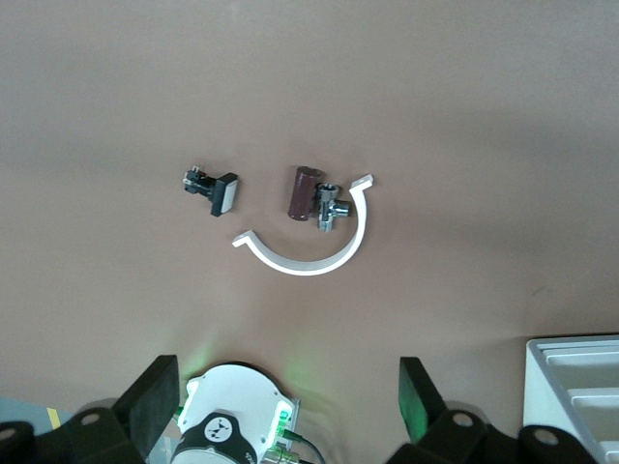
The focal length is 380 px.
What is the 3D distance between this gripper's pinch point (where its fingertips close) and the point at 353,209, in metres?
0.327

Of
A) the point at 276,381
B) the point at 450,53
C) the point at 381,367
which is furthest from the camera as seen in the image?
the point at 276,381

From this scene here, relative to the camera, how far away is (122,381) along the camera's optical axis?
696 mm

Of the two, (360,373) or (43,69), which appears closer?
(43,69)

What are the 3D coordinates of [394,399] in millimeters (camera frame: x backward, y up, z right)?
(-615, -270, 135)

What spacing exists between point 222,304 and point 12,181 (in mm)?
345

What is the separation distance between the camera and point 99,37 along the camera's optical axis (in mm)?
420

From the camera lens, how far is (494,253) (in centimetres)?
47.1

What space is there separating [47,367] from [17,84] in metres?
0.525

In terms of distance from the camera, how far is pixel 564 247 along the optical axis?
0.455 m

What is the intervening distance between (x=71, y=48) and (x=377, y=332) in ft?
1.755

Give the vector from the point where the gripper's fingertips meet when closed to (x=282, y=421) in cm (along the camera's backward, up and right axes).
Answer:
(-47.5, -25.6, -4.0)

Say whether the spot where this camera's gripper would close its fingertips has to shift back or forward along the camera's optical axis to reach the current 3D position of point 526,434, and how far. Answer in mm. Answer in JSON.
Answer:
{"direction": "back", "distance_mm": 64}

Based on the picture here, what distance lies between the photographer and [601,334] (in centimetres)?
50.3

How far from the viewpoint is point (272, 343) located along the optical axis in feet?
1.957

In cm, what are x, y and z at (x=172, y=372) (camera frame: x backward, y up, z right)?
(-14.6, -5.3, -5.5)

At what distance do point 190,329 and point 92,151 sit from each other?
0.995 feet

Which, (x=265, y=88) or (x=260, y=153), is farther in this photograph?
(x=260, y=153)

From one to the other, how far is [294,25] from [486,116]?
0.224 m

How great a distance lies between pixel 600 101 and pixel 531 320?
283mm

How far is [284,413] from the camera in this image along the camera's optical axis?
2.079ft

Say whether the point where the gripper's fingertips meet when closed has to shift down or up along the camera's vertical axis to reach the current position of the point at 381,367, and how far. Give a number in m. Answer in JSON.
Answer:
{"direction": "down", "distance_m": 0.144}

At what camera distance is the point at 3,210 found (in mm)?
552

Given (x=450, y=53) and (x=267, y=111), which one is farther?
(x=267, y=111)

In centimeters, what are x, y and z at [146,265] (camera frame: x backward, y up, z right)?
(-56.2, -4.4, -25.0)

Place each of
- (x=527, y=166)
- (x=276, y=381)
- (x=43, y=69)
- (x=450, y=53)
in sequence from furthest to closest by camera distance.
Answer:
1. (x=276, y=381)
2. (x=43, y=69)
3. (x=527, y=166)
4. (x=450, y=53)

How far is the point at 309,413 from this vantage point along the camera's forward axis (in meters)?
0.662
